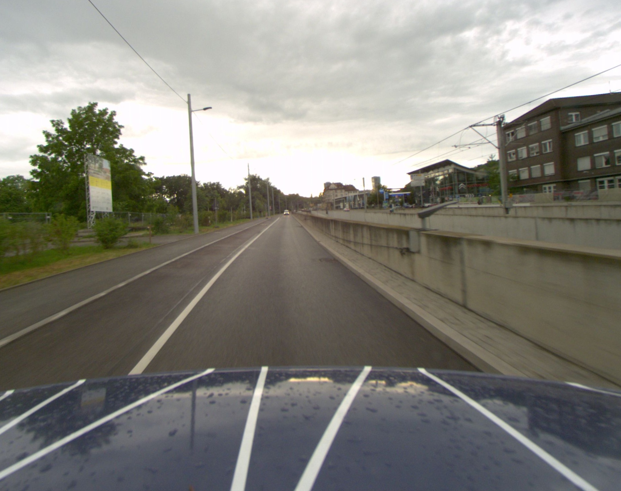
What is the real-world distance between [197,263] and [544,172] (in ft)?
217

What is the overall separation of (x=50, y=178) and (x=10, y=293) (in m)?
39.5

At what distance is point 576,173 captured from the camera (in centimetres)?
5378

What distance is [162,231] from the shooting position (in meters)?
22.1

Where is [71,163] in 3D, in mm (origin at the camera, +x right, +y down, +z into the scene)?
(-31481, -10616, 34901)

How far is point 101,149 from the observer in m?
33.1

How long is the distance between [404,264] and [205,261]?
22.1ft

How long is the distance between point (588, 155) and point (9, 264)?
223ft

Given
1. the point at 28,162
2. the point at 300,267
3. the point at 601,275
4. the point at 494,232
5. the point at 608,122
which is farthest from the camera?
the point at 608,122

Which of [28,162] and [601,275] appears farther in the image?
[28,162]

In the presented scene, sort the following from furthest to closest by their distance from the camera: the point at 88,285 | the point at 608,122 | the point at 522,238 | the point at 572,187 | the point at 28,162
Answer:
the point at 572,187 → the point at 608,122 → the point at 28,162 → the point at 522,238 → the point at 88,285

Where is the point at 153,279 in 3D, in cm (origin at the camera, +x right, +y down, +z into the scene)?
(-406, 88, 743)

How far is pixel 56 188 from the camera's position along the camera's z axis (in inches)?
1286

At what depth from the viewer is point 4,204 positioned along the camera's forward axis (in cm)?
5828

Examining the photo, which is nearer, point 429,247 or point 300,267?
point 429,247

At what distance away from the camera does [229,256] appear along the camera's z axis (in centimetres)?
1133

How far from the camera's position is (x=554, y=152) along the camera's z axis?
55.7 metres

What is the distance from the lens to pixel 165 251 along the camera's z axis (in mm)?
12717

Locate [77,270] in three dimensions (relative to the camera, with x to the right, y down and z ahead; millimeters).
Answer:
(-6983, 768, 8270)

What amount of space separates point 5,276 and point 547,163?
70.7 m

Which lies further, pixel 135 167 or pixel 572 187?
pixel 572 187

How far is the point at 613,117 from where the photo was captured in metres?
47.4

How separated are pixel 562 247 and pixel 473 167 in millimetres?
77183
